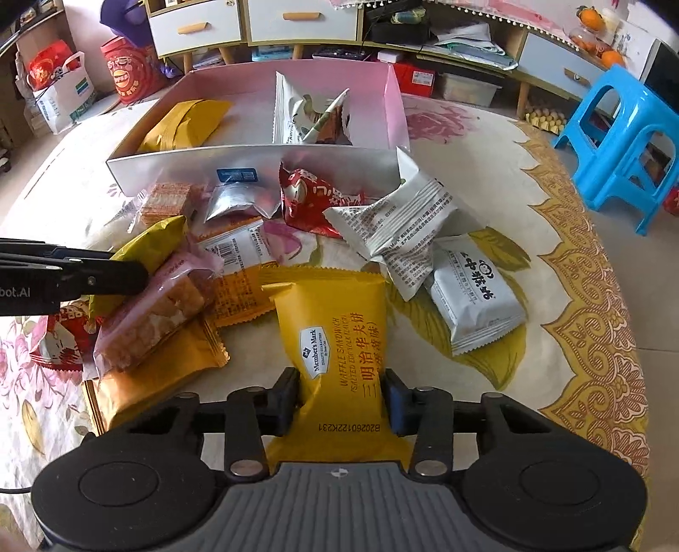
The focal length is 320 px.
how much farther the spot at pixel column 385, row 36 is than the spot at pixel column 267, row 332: 56.7 centimetres.
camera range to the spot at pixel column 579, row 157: 71.4 centimetres.
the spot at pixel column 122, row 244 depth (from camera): 20.1 centimetres.
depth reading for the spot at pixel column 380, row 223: 18.2 centimetres.
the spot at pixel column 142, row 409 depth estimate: 14.6 centimetres.
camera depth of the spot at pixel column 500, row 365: 17.4 centimetres.
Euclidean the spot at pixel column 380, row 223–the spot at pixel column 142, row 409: 17.8 centimetres.
